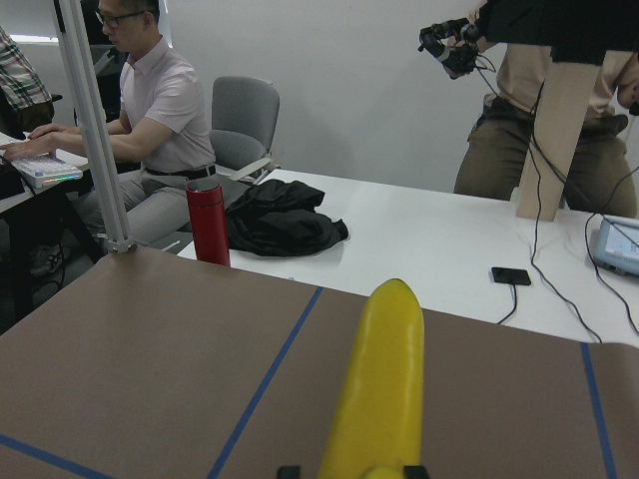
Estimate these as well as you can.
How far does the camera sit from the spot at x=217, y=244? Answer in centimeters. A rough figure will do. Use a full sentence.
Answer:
The distance between the lens and the spot at x=217, y=244 is 76 centimetres.
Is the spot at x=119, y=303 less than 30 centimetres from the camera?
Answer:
No.
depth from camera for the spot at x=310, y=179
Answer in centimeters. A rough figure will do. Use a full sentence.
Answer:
The range from the camera to the spot at x=310, y=179 is 122 centimetres.
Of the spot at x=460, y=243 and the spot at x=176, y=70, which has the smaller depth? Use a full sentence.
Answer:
Looking at the spot at x=460, y=243 and the spot at x=176, y=70, the camera sits closer to the spot at x=460, y=243.
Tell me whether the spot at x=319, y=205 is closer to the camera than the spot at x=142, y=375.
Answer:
No.
